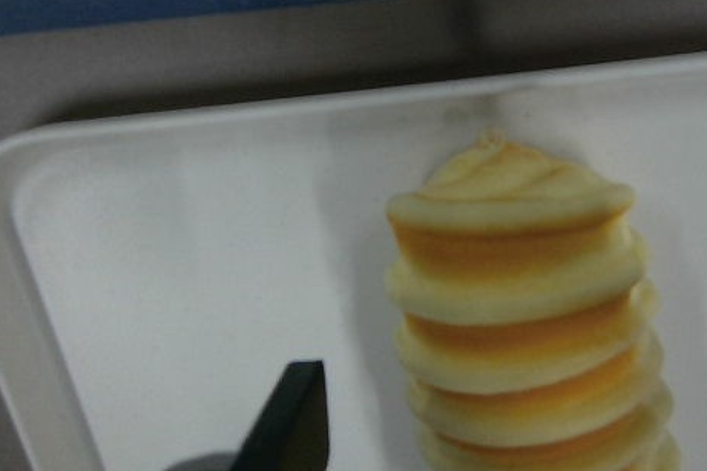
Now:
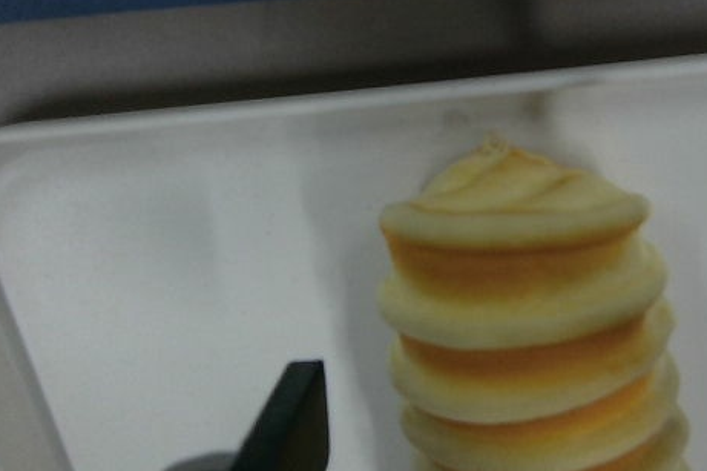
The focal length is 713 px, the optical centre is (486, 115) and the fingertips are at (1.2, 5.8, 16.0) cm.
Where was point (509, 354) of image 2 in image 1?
[506, 329]
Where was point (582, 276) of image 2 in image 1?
[571, 258]
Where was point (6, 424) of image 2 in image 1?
[37, 406]
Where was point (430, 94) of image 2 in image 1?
[431, 93]
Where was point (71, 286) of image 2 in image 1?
[98, 275]
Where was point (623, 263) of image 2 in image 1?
[609, 245]
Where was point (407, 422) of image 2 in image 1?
[411, 396]
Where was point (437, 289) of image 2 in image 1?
[440, 271]
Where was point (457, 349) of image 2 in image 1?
[458, 325]
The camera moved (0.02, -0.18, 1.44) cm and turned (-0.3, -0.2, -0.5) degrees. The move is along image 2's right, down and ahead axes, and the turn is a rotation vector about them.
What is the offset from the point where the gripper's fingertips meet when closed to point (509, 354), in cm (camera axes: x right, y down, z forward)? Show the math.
Match in image 1: (506, 329)
Lens distortion: small
With the camera's turn undone = (506, 329) rotated by (0.3, 0.2, 0.5) degrees = (507, 325)
Parallax in y = 325 - 354 = -29 px
Pixels from centre = 325 - 115 = 210 px
Depth = (focal length * move down - pixels from centre * move ahead) / parallax = (713 * (-0.18) - 210 * 1.44) / (-29) = (-128.34 - 302.4) / (-29) = -430.74 / (-29) = 14.9 cm
Right of the camera = (x - centre x) * depth / focal length = (509 - 486) * 14.9 / 713 = 0.5 cm
Down from the camera = (y - centre y) * depth / focal length = (354 - 115) * 14.9 / 713 = 5.0 cm
From the fingertips = (right, down, depth) - fingertips = (0.5, 5.0, 14.9) - (1.2, 5.8, 16.0) = (-0.7, -0.8, -1.1) cm
Would closing now pinch that exact spot? yes
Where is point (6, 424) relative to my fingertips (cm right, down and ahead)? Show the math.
Match in image 1: (37, 406)
Lens distortion: small
With the camera's turn undone = (37, 406) rotated by (0.3, 0.2, 0.5) degrees = (39, 397)
Parallax in x = 39 - 6 = 33 px
Pixels from centre = 39 - 486 = -447 px
Depth = (focal length * move right - pixels from centre * move ahead) / parallax = (713 * 0.02 - (-447) * 1.44) / 33 = (14.26 - (-643.68)) / 33 = 657.94 / 33 = 19.9 cm
Right of the camera = (x - centre x) * depth / focal length = (6 - 486) * 19.9 / 713 = -13.4 cm
Down from the camera = (y - centre y) * depth / focal length = (424 - 115) * 19.9 / 713 = 8.6 cm
From the fingertips = (right, down, depth) - fingertips = (-13.4, 8.6, 19.9) - (1.2, 5.8, 16.0) = (-14.6, 2.8, 3.9) cm
Would closing now pinch that exact spot? no
